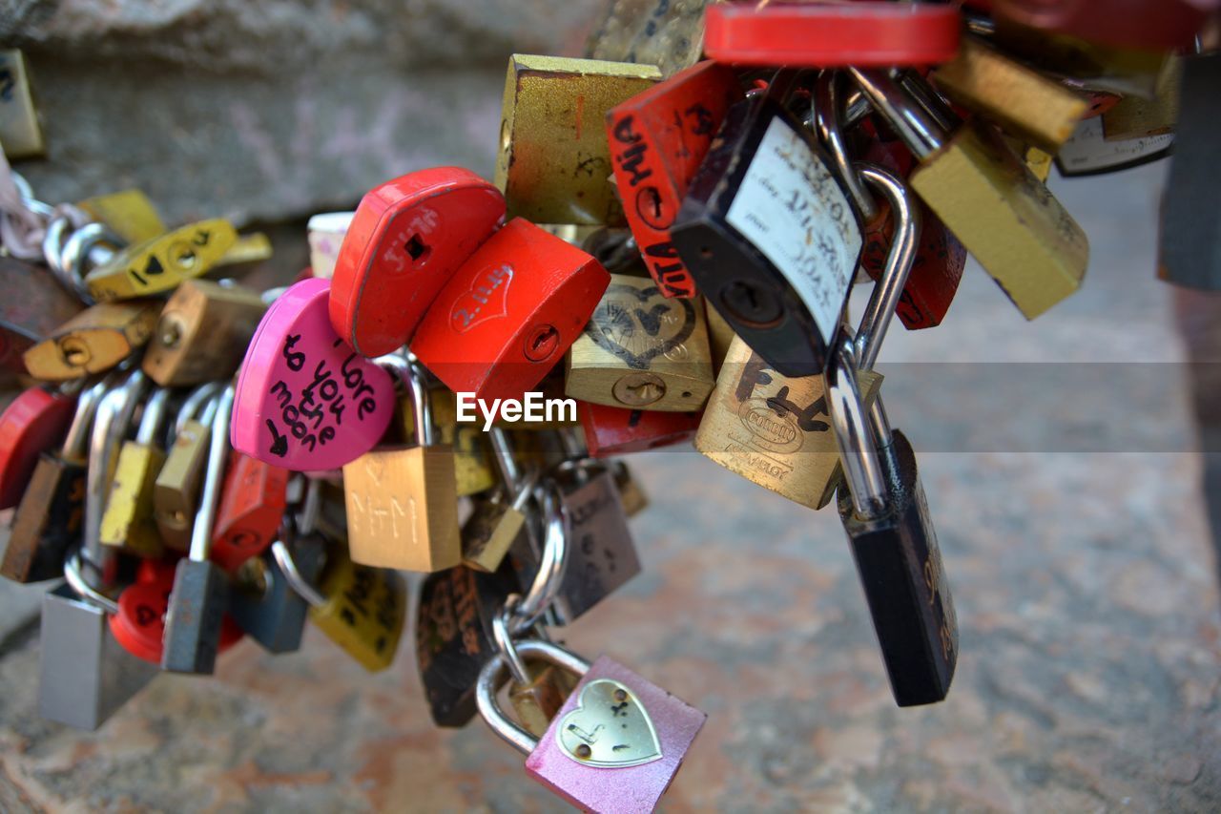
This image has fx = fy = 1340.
[INFO] the red painted lock with writing near column 510, row 313–the padlock near column 893, row 544 distance (centimetres): 9.4
[INFO] the padlock with worn paint near column 771, row 236–the brass padlock near column 404, row 499 distance (centimetres): 12.6
[INFO] the red padlock near column 666, row 157–the pink padlock near column 597, row 731 distance (centimetres): 13.6
[INFO] the point at column 755, row 242–the point at column 17, row 473 distance (centimetres): 23.2
[INFO] the point at column 360, row 621–the point at column 640, row 122 distance (centimetres): 19.6
[INFO] measured depth of the pink padlock near column 597, row 731 (centimetres): 31.1
